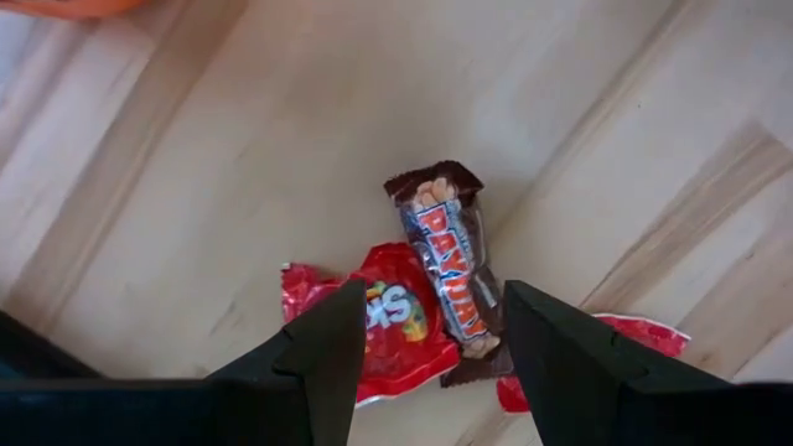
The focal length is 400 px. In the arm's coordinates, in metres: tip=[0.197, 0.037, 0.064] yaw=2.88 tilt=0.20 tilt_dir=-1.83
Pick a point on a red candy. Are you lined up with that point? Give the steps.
Red candy: at (411, 353)
Spot straight below the gripper: (426, 255)
Offset right in the image: about -0.006 m
Offset up in the image: about -0.041 m
Image right, in the arm's axes = (cos(yaw), sin(yaw)) = (cos(2.88), sin(2.88)) = (-0.966, 0.259)
Image up, in the arm's axes = (-sin(yaw), cos(yaw)) = (-0.259, -0.966)
Move = offset right * image right + offset up * image up = -0.006 * (-0.966, 0.259) + (-0.041) * (-0.259, -0.966) = (0.016, 0.038) m
Target = tip + move = (0.197, 0.037) + (0.016, 0.038) = (0.213, 0.075) m
Length of the move = sqrt(0.016^2 + 0.038^2) = 0.041 m
Lined up (within 0.02 m)? 0.041 >= 0.02, so no
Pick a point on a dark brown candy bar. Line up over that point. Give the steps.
Dark brown candy bar: at (434, 191)
Spot straight below the gripper: (426, 255)
Offset right in the image: about 0.003 m
Offset up in the image: about 0.026 m
Image right, in the arm's axes = (cos(yaw), sin(yaw)) = (cos(2.88), sin(2.88)) = (-0.966, 0.259)
Image up, in the arm's axes = (-sin(yaw), cos(yaw)) = (-0.259, -0.966)
Move = offset right * image right + offset up * image up = 0.003 * (-0.966, 0.259) + 0.026 * (-0.259, -0.966) = (-0.010, -0.024) m
Target = tip + move = (0.197, 0.037) + (-0.010, -0.024) = (0.187, 0.013) m
Length of the move = sqrt((-0.010)^2 + (-0.024)^2) = 0.026 m
Lined up before the move (within 0.02 m)? 0.026 >= 0.02, so no
